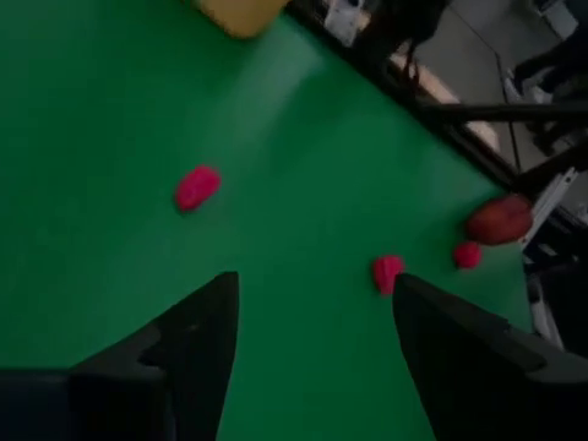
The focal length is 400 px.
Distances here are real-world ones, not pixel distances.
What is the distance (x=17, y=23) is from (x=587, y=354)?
2798 mm

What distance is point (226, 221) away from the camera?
337 millimetres

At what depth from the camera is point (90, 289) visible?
0.251 metres

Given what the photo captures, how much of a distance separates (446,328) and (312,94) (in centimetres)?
45.5

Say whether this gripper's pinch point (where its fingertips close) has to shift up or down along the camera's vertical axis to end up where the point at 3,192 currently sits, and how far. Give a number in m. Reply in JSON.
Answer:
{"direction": "up", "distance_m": 0.038}

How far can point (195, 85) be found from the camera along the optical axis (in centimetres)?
38.8

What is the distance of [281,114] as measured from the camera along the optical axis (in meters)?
0.443

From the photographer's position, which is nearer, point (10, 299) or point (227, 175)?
point (10, 299)

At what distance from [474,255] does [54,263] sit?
455 millimetres

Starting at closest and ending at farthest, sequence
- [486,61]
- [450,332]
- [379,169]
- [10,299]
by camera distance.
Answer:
1. [450,332]
2. [10,299]
3. [379,169]
4. [486,61]

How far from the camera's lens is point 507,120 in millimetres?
609

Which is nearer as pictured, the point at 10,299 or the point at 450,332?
the point at 450,332

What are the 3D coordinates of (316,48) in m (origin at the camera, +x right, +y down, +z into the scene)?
(0.031, -0.238, 0.552)

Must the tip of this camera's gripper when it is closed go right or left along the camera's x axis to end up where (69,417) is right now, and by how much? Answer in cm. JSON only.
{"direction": "left", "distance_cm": 2.8}

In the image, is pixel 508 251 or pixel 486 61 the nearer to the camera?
pixel 508 251

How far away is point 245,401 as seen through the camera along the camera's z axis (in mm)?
277

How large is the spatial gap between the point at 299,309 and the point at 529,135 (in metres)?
4.356

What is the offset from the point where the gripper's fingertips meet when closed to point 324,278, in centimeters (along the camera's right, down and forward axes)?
(2.0, 3.4, 26.2)

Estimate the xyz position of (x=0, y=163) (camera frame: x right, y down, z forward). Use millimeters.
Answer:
(-192, -37, 254)

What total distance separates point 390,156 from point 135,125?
1.101 ft

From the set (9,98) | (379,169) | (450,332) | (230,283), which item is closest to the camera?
(450,332)

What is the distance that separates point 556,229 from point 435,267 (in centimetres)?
42.0

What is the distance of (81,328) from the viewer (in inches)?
9.39

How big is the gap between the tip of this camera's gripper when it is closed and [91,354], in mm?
192

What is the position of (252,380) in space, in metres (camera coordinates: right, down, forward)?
(-0.030, 0.117, 0.287)

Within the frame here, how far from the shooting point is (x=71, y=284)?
0.808 feet

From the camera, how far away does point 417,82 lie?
63.5 cm
